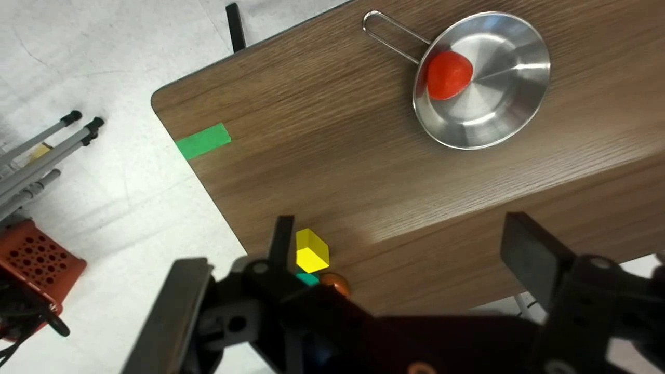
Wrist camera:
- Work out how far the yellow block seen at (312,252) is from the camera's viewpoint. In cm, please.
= 45.3
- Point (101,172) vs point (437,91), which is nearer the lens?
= point (437,91)
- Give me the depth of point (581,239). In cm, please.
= 49.6
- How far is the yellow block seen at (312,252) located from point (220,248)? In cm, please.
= 90.3
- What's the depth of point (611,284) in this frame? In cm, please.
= 10.5
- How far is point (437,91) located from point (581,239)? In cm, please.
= 29.9
